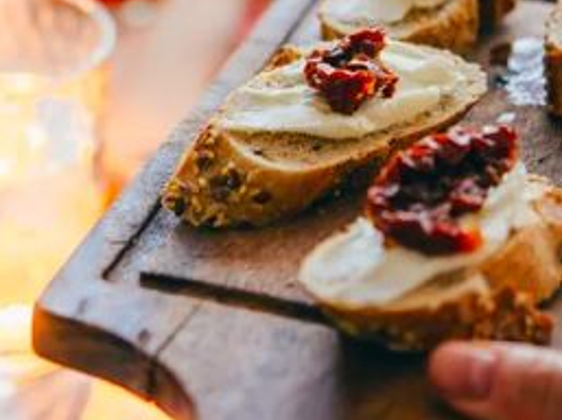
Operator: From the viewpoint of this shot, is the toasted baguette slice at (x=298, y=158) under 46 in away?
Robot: yes
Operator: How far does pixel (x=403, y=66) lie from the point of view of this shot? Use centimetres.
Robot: 68.6 cm
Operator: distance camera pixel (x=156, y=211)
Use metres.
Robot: 0.666 m
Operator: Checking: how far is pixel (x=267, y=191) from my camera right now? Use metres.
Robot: 0.657 m
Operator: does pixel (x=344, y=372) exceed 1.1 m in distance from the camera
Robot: no
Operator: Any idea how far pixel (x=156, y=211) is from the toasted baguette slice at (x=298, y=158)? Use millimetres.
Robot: 38 mm
